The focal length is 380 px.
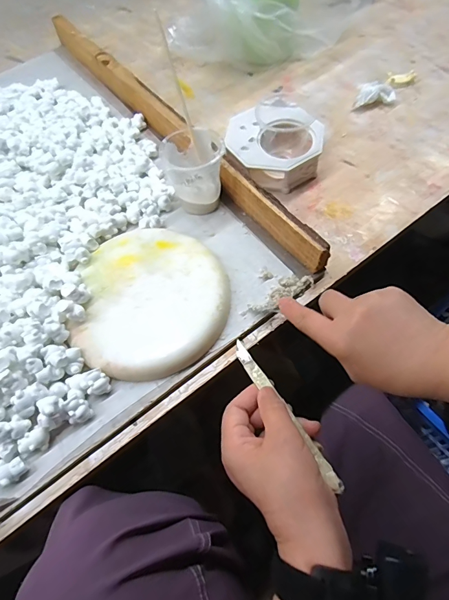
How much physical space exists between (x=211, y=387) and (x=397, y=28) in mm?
663

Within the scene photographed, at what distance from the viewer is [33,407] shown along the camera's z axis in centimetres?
32.0

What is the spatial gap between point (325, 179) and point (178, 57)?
317 mm

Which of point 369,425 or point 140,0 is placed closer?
point 369,425

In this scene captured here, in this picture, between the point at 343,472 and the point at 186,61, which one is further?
the point at 186,61

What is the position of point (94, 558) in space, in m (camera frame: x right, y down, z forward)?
(-0.077, 0.152, 0.221)

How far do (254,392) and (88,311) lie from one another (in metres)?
0.177

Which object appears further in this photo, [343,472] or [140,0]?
[140,0]

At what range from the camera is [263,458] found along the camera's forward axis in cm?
26.7

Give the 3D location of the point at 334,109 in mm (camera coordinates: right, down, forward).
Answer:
(153, -264, 521)

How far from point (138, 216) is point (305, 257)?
19.4 cm

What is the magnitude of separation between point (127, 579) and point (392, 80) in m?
0.645

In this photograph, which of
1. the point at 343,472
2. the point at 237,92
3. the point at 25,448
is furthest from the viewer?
the point at 237,92

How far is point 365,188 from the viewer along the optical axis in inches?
17.92

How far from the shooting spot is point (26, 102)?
20.79 inches

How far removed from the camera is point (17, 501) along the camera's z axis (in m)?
0.306

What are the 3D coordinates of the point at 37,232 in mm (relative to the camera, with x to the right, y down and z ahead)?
(-198, -71, 396)

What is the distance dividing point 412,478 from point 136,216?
431 millimetres

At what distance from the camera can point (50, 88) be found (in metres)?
0.552

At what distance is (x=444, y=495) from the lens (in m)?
0.403

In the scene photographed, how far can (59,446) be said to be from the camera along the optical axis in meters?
0.323

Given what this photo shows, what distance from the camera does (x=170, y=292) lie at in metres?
0.369

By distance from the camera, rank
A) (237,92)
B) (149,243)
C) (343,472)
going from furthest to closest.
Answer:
(237,92)
(343,472)
(149,243)
